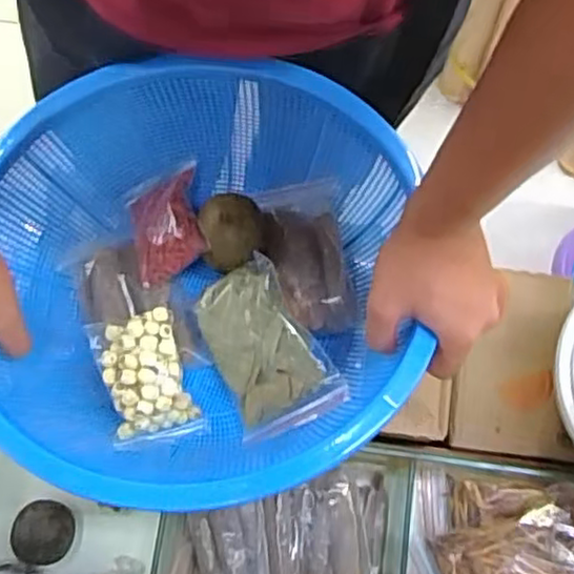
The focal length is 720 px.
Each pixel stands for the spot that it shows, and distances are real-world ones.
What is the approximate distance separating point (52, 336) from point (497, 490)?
16.62 inches

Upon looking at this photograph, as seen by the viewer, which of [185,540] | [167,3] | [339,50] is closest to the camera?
[167,3]

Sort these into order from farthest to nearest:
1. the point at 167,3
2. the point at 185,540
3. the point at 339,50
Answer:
the point at 185,540
the point at 339,50
the point at 167,3

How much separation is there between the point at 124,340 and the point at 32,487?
8.69 inches

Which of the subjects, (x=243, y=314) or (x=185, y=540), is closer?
(x=243, y=314)

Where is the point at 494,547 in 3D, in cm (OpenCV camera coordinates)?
(17.3, 21.7, 59.2)

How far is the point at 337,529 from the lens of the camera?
625mm

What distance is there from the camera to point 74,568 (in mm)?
654

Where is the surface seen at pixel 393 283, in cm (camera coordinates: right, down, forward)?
(7.2, -0.2, 48.3)

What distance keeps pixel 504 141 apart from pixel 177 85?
29.4 centimetres

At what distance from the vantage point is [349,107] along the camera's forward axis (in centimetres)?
54.9

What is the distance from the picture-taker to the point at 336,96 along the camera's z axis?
0.548m

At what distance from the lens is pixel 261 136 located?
0.598 meters

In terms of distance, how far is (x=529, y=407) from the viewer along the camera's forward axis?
710mm

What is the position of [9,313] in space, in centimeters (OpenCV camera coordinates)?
(-20.1, 2.0, 52.1)

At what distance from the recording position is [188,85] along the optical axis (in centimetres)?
57.4

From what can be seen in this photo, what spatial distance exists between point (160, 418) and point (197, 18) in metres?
0.294

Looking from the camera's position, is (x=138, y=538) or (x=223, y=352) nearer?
(x=223, y=352)

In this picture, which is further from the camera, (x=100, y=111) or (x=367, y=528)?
(x=367, y=528)

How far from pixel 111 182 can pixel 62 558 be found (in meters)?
0.346

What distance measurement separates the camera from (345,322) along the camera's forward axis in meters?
0.579

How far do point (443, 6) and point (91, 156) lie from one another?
299 mm

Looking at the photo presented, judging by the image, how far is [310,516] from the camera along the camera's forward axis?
62.9cm
